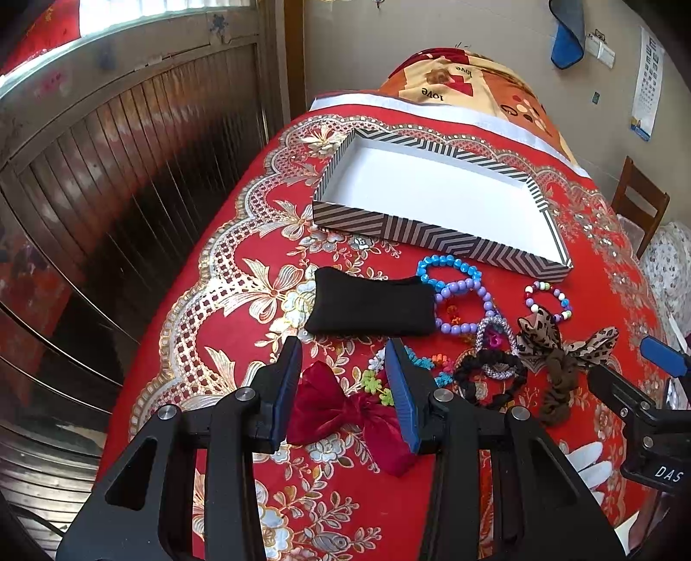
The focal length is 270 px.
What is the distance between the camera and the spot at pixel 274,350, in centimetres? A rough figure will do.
Roughly 21 cm from the viewpoint.
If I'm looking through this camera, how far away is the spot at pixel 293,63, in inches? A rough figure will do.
23 in from the camera.
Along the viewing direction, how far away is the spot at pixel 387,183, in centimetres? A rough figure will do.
35 cm or so.
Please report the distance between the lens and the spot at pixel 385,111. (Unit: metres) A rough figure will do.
0.44 m or so.
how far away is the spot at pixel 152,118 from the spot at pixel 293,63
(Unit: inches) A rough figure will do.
Somewhere around 21 in.
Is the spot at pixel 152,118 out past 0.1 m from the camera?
yes
